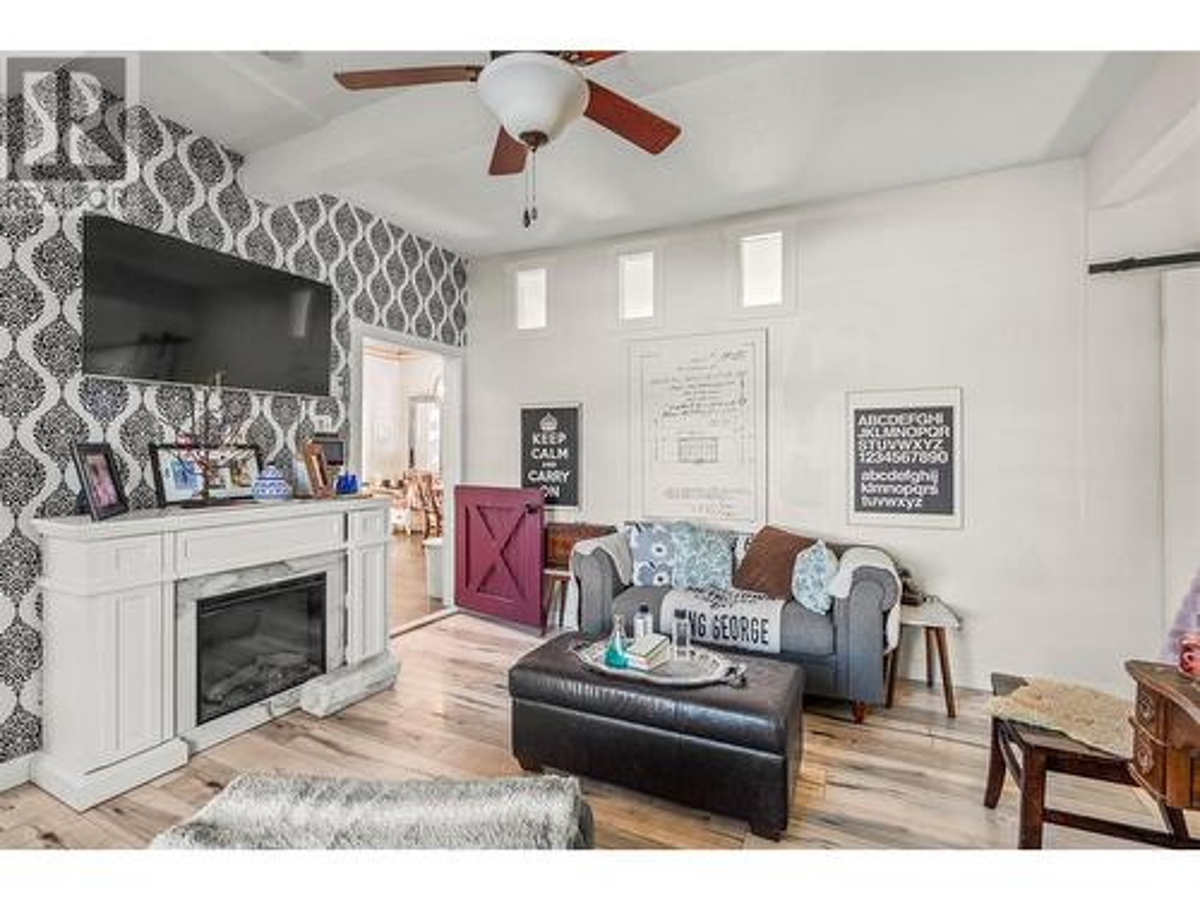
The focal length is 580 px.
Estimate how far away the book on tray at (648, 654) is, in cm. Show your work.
Endpoints: (626, 652), (671, 652)
Physical span ≈ 17.5 cm
Apparent span = 671 − 626 = 45 px
Depth = focal length × physical span ÷ apparent span = 580 × 17.5 ÷ 45 = 225.6 cm
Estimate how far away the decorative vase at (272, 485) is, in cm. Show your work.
Endpoints: (252, 487), (292, 487)
Physical span ≈ 19.7 cm
Apparent span = 292 − 252 = 40 px
Depth = focal length × physical span ÷ apparent span = 580 × 19.7 ÷ 40 = 285.6 cm
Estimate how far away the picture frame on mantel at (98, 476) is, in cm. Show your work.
Endpoints: (89, 442), (108, 518)
Physical span ≈ 31.0 cm
Apparent span = √((108 − 89)² + (518 − 442)²) = 78 px
Depth = focal length × physical span ÷ apparent span = 580 × 31.0 ÷ 78 = 230.5 cm
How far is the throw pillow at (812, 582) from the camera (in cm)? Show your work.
Endpoints: (820, 541), (808, 610)
Physical span ≈ 36.5 cm
Apparent span = √((820 − 808)² + (610 − 541)²) = 70 px
Depth = focal length × physical span ÷ apparent span = 580 × 36.5 ÷ 70 = 302.4 cm
